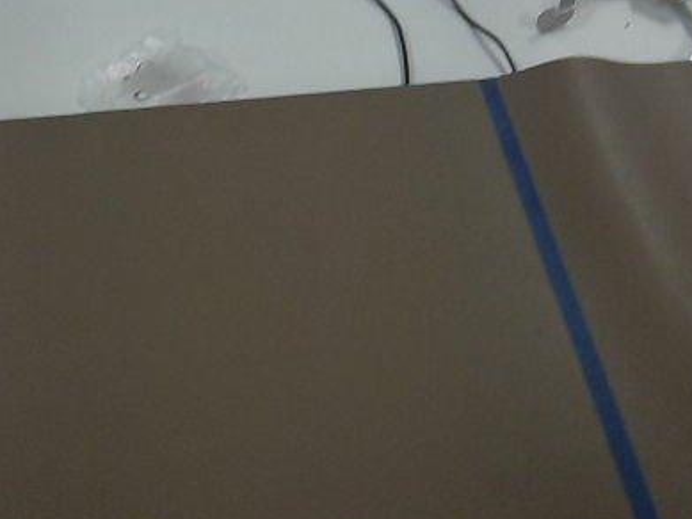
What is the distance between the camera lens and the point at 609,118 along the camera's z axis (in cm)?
43.8

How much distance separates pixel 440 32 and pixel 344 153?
0.221m

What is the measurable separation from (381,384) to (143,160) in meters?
0.165

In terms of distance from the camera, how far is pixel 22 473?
336 millimetres

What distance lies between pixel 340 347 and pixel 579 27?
360 mm

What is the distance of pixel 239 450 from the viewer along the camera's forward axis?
0.344 metres

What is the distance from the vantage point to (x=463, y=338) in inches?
14.59

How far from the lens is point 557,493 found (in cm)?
34.1

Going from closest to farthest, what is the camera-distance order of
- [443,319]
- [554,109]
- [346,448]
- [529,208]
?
1. [346,448]
2. [443,319]
3. [529,208]
4. [554,109]

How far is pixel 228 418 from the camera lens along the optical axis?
350 mm

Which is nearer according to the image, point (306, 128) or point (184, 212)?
point (184, 212)

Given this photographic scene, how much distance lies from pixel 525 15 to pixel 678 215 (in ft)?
0.828

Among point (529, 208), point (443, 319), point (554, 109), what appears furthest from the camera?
point (554, 109)

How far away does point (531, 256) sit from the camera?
39.1 cm

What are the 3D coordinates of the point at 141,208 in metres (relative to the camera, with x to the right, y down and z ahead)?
(-0.100, -0.025, 0.397)

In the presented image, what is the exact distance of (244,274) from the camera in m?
0.381

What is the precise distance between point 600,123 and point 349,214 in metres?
0.141

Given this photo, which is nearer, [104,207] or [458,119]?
[104,207]

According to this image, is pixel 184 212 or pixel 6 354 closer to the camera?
pixel 6 354

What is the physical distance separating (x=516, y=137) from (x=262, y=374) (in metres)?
0.180

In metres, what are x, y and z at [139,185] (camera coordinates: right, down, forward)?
(-0.102, -0.037, 0.403)

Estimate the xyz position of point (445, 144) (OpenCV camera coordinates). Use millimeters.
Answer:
(50, -58, 419)

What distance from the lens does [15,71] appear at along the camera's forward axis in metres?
0.551
